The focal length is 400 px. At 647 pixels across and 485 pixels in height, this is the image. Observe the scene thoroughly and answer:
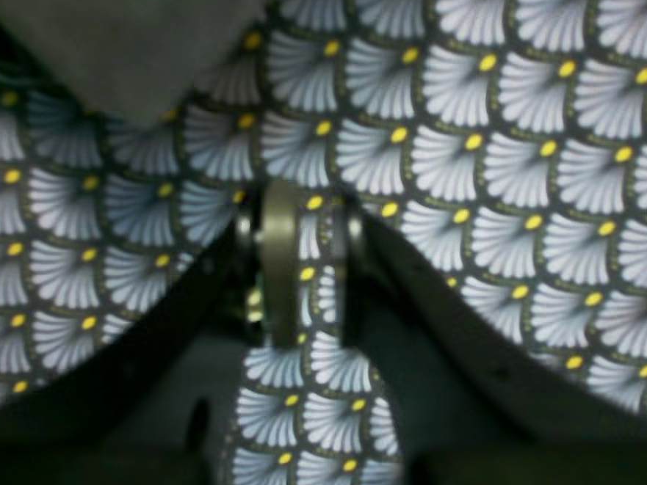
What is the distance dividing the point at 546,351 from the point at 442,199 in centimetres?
7.6

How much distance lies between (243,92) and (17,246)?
104 mm

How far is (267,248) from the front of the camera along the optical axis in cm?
9.1

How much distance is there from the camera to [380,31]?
0.451ft

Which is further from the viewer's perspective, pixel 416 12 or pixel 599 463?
pixel 416 12

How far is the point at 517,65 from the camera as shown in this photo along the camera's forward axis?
0.461 ft

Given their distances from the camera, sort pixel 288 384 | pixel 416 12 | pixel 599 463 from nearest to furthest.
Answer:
pixel 599 463
pixel 416 12
pixel 288 384

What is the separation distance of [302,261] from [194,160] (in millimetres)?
55

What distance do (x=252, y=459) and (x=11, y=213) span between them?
137mm

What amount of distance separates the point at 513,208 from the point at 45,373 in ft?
0.639

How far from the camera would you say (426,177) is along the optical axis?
0.148 metres

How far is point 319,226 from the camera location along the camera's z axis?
152 mm

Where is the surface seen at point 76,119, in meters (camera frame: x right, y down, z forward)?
(-0.089, -0.044, 0.141)

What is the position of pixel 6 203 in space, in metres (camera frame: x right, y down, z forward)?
(-0.119, -0.015, 0.146)

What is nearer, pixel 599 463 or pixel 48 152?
pixel 599 463

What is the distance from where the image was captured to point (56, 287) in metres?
0.154

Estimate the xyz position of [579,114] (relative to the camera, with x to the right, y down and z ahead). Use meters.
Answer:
(0.091, -0.046, 0.145)

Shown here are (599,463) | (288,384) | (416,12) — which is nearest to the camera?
(599,463)

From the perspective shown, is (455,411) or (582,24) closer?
(455,411)

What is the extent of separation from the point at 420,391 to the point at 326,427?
11.3 cm

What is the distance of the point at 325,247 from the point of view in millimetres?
154

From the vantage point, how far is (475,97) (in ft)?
0.468

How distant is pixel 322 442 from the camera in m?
0.171
